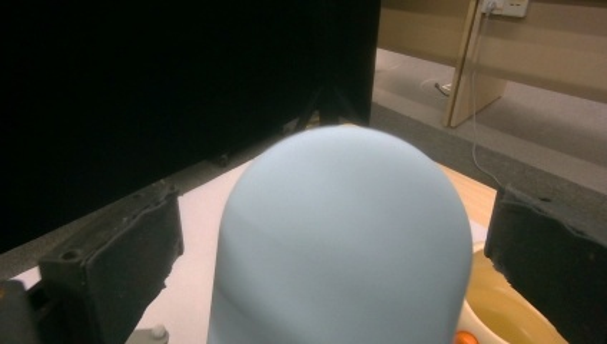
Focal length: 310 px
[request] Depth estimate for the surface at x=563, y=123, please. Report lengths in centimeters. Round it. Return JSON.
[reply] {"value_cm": 169}
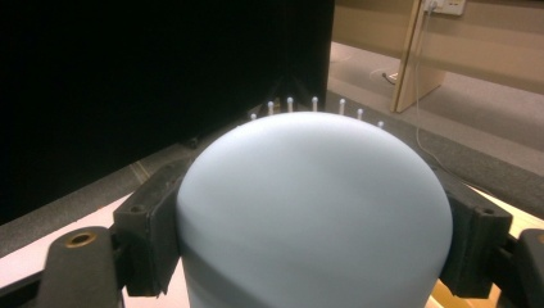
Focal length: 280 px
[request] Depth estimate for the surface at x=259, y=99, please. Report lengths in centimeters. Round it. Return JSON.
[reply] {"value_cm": 148}
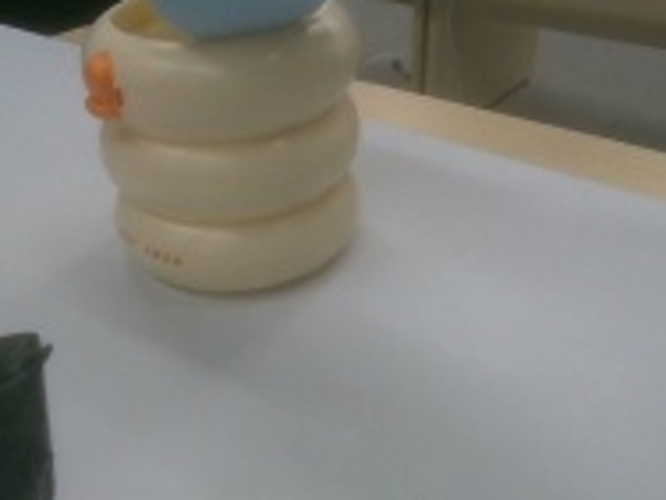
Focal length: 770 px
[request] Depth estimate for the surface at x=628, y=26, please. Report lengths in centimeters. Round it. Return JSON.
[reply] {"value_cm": 160}
